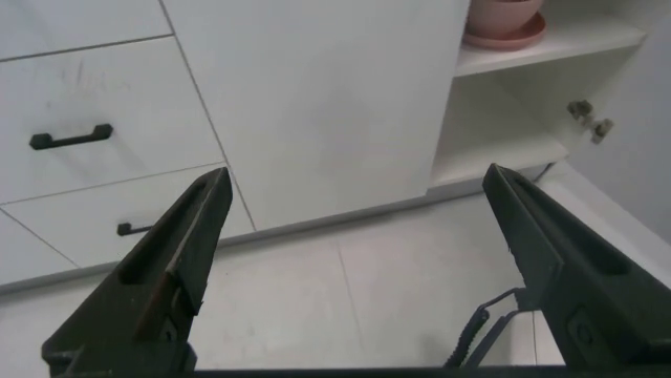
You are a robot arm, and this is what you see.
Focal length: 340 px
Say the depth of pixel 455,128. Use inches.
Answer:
The depth of pixel 455,128 is 35.1 inches.
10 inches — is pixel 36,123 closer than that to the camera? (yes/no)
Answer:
no
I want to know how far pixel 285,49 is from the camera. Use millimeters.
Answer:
From where the picture was taken, pixel 285,49 is about 462 millimeters away.
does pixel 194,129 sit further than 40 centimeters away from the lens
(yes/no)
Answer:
yes
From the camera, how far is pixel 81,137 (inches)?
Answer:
The distance from the camera to pixel 81,137 is 18.6 inches.
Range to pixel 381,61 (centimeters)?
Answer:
Pixel 381,61 appears at a camera distance of 50.6 centimeters.
